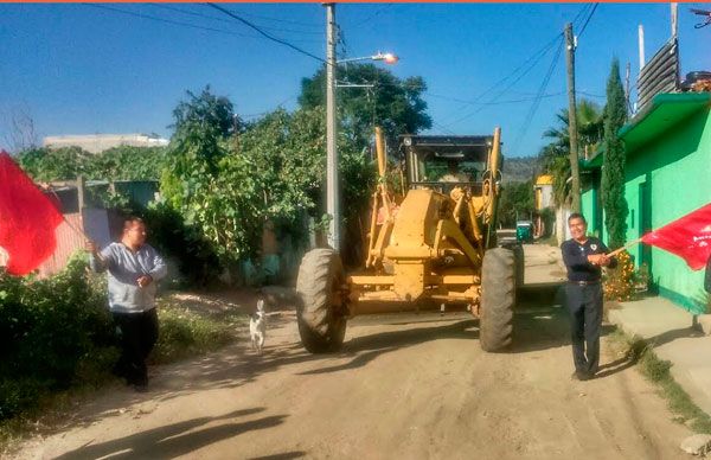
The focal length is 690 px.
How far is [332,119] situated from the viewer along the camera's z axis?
54.1 ft

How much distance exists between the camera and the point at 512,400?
6777 mm

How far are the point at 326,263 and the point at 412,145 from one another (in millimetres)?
3299

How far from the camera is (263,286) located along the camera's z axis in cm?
1566

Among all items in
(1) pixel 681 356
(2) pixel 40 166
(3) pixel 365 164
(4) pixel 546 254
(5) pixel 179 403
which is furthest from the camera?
(4) pixel 546 254

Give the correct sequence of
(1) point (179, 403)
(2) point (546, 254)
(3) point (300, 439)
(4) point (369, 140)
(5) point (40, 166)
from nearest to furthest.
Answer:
1. (3) point (300, 439)
2. (1) point (179, 403)
3. (5) point (40, 166)
4. (2) point (546, 254)
5. (4) point (369, 140)

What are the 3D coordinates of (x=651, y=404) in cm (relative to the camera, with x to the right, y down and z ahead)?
(283, 168, 657)

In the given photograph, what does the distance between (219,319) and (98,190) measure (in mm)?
3619

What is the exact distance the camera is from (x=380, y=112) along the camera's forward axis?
170 feet

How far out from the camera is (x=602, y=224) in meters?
20.3

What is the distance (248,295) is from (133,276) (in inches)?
285

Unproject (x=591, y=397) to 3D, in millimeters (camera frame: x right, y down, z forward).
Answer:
(2357, 1672, 6832)

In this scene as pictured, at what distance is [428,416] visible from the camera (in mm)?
6219

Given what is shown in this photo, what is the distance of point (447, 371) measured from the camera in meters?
7.97

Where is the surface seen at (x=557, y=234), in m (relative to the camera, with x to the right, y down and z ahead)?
(11.35, 0.23, 38.50)

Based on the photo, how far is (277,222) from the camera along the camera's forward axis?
53.2ft

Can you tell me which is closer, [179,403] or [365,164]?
[179,403]

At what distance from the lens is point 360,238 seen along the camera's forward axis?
22.2 meters

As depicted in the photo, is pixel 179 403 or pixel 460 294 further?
pixel 460 294

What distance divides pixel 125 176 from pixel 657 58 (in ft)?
54.6

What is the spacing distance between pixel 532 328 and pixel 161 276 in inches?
238

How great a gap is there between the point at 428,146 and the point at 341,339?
12.3ft

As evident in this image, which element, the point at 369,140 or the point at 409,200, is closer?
the point at 409,200
